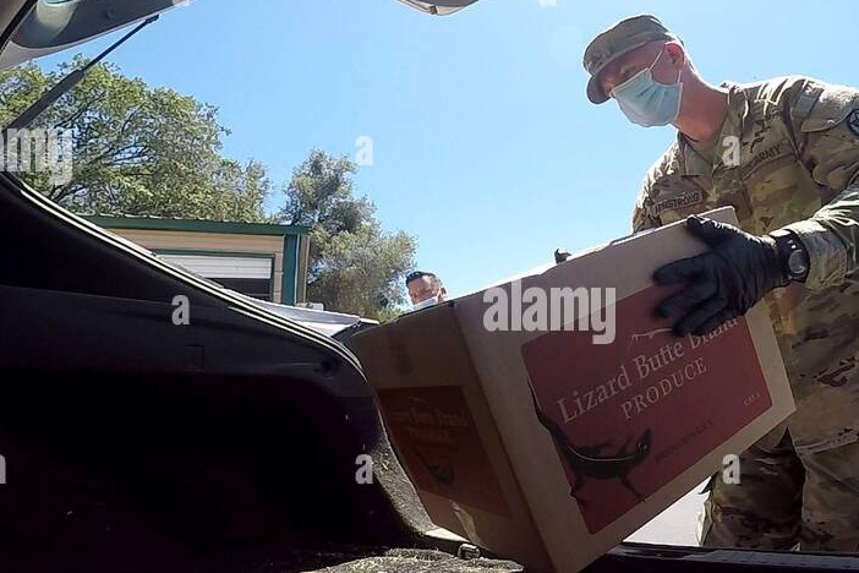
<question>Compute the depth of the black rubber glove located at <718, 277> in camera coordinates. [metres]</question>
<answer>1.087 m</answer>
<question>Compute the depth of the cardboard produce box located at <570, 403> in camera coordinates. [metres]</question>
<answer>0.998 m</answer>
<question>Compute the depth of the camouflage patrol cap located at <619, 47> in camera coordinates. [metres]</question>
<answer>1.755 m</answer>
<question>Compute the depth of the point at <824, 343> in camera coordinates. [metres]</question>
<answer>1.573 m</answer>
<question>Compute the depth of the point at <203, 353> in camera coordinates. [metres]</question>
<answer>1.379 m</answer>
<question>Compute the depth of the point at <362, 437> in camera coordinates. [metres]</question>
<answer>1.525 m</answer>
